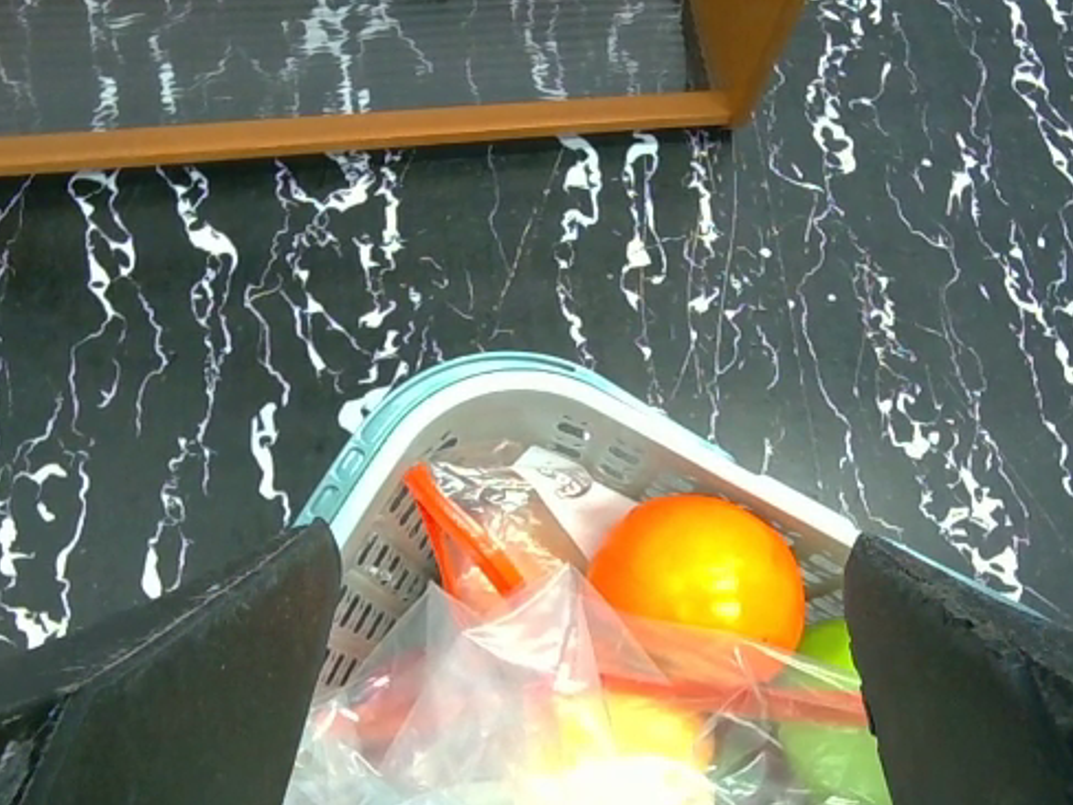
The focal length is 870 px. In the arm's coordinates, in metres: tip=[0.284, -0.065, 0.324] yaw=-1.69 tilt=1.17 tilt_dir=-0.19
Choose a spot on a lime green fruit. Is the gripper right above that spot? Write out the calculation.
Lime green fruit: pixel (834, 757)
Where the gripper would land: (523, 615)
Error right in the picture ≈ 0.108 m
Error up in the picture ≈ -0.046 m
Picture right, in the arm's axes = (cos(yaw), sin(yaw)) = (cos(-1.69), sin(-1.69)) = (-0.119, -0.993)
Picture up, in the arm's axes = (-sin(yaw), cos(yaw)) = (0.993, -0.119)
Move = error right · picture right + error up · picture up = 0.108 · (-0.119, -0.993) + (-0.046) · (0.993, -0.119) = (-0.059, -0.102) m
Target = tip + move = (0.284, -0.065) + (-0.059, -0.102) = (0.225, -0.167) m
Distance to move = √((-0.059)² + (-0.102)²) = 0.118 m
Lined up (within 0.02 m)? 0.118 ≥ 0.02, so no
